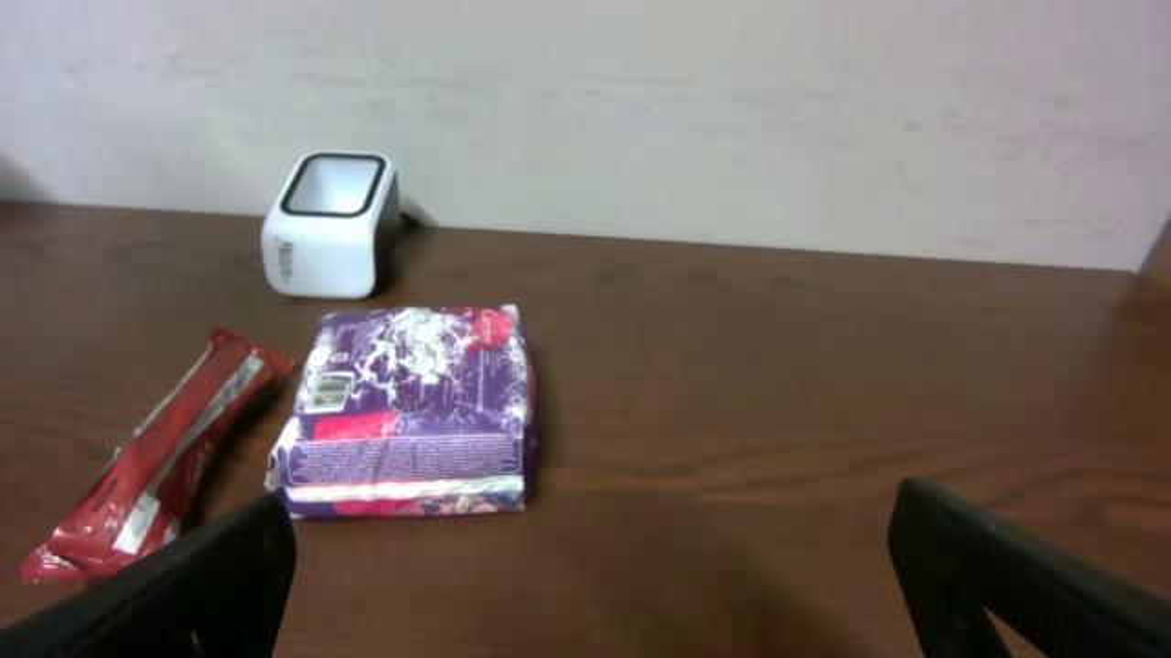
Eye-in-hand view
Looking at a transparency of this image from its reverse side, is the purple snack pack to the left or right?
right
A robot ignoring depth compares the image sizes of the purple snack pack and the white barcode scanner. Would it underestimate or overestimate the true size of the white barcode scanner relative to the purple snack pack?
underestimate
